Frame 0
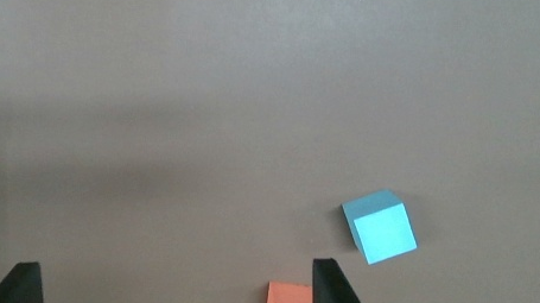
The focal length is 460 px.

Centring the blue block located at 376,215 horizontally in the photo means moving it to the left.
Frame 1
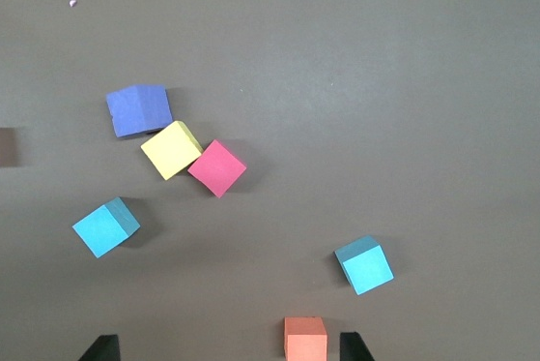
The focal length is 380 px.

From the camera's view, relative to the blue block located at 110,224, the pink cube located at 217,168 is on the right.
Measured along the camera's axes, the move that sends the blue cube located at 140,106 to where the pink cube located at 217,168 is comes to 100 mm to the right, 81 mm down and 34 mm forward.
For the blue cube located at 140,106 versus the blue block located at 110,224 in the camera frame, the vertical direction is up.
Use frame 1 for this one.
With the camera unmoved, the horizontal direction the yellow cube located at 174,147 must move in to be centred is right.
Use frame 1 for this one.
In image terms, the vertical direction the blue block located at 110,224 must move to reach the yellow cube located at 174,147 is up.
